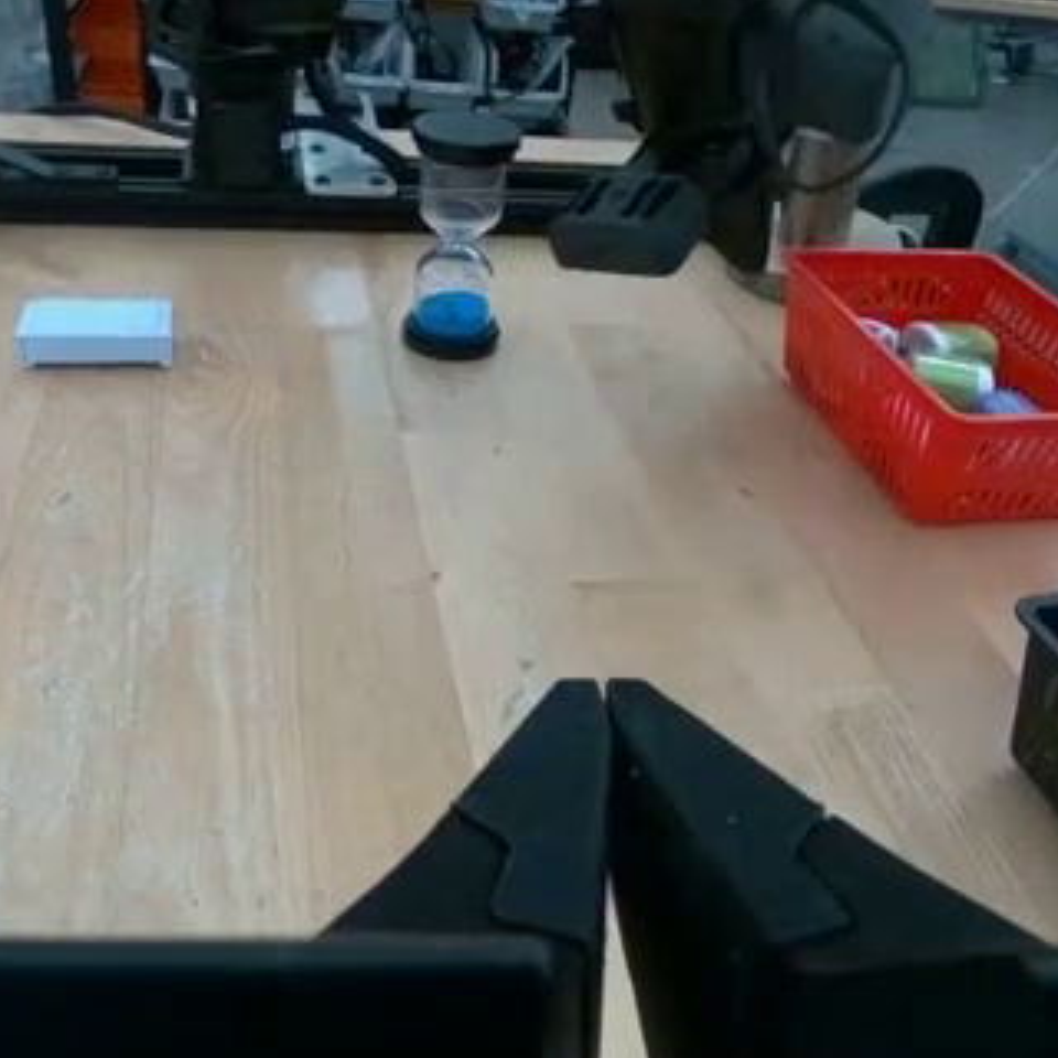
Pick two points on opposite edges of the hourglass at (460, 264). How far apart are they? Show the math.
True size ≈ 10.4 cm
Edges: (456, 359), (468, 115)
Apparent size = √((468 − 456)² + (359 − 115)²) = 244 px
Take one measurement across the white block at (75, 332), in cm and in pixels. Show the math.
True size ≈ 6.1 cm
Edges: (18, 332), (170, 332)
Apparent size = 170 − 18 = 152 px
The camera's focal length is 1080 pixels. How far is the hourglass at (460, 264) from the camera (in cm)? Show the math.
Depth = focal length × true size / apparent size = 1080 × 10.4 / 244 = 46.0 cm
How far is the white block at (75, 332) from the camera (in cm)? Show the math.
Depth = focal length × true size / apparent size = 1080 × 6.1 / 152 = 43.3 cm
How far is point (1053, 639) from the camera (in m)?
0.291
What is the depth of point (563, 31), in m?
2.061
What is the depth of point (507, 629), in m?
0.349
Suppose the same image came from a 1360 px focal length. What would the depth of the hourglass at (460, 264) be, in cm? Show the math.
Depth = focal length × true size / apparent size = 1360 × 10.4 / 244 = 58.0 cm
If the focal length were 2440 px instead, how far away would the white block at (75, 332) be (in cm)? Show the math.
Depth = focal length × true size / apparent size = 2440 × 6.1 / 152 = 97.9 cm
